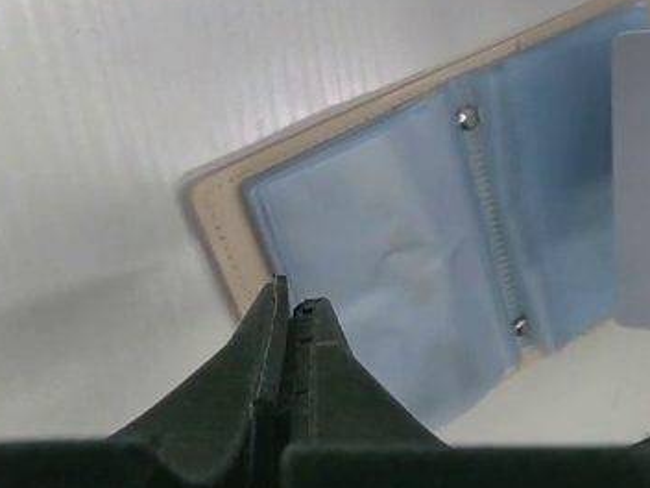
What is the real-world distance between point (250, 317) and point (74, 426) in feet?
0.278

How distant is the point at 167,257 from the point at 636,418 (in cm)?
19.2

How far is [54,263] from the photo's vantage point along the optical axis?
175 mm

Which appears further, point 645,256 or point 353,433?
point 645,256

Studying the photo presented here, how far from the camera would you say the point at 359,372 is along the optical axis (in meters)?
0.101

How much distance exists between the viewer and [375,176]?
19.9cm

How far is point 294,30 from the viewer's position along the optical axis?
0.182m

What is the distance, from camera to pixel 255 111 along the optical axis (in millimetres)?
184

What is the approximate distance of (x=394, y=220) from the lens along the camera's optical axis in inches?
8.10

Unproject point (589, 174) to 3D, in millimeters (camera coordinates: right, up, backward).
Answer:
(83, 22, -224)

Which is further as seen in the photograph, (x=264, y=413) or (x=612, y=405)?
(x=612, y=405)

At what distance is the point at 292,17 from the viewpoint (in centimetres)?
18.1

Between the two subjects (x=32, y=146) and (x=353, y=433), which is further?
(x=32, y=146)

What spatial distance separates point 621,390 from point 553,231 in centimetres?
8.1

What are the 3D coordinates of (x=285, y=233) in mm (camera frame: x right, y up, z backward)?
(-11, 3, -194)

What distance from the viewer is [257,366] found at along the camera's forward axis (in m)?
0.103

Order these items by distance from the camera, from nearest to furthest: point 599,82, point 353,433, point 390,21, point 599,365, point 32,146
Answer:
point 353,433
point 32,146
point 390,21
point 599,82
point 599,365

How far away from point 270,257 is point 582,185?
0.334ft

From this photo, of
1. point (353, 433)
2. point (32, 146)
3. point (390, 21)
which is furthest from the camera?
point (390, 21)

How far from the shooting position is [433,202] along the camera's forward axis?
0.681 feet

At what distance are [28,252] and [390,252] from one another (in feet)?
0.316

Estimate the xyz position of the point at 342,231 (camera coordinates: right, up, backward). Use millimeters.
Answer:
(5, 3, -201)

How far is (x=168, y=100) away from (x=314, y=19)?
0.043m
